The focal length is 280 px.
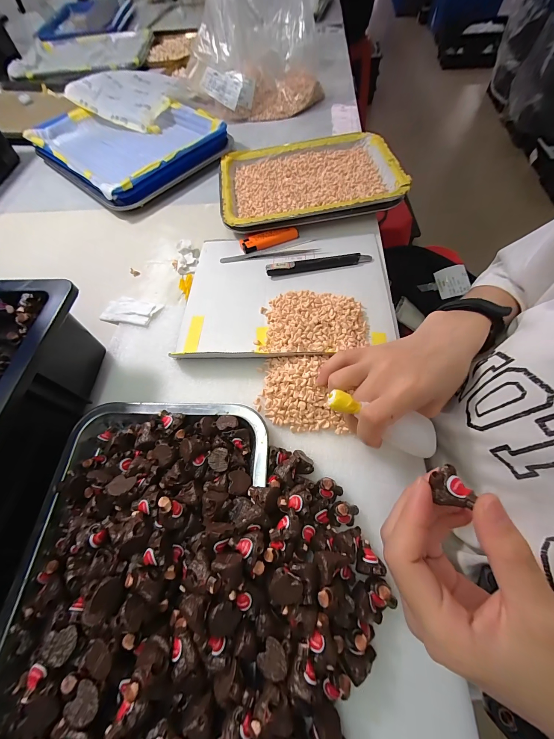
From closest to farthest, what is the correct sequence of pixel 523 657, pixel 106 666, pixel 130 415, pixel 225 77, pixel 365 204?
pixel 523 657 < pixel 106 666 < pixel 130 415 < pixel 365 204 < pixel 225 77

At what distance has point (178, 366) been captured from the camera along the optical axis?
1.008 ft

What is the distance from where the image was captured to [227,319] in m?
0.333

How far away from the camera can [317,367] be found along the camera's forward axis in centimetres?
26.7

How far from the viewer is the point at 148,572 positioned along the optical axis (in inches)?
7.18

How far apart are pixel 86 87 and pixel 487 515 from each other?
2.963 ft

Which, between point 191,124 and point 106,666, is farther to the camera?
point 191,124

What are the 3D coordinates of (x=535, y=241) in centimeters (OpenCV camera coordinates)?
(24.2, -12.0, 25.8)

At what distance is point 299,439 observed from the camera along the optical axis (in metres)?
0.259

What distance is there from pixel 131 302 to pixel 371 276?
0.307 m

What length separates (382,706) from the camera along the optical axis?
6.95 inches

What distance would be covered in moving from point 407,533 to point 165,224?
49.9cm

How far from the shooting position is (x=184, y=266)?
1.249 feet

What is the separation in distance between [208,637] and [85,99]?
870 millimetres

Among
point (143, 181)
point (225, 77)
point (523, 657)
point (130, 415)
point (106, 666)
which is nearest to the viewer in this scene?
point (523, 657)

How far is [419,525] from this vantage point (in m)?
0.142

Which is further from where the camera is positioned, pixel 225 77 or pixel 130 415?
pixel 225 77

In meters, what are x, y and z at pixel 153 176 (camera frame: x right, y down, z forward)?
(-0.197, -0.308, 0.441)

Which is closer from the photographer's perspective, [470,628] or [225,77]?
[470,628]

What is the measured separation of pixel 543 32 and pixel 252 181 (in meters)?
2.419

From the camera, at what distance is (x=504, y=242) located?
1612 mm

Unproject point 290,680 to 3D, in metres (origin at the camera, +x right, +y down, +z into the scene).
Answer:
(0.008, 0.177, 0.157)

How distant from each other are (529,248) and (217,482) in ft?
1.175
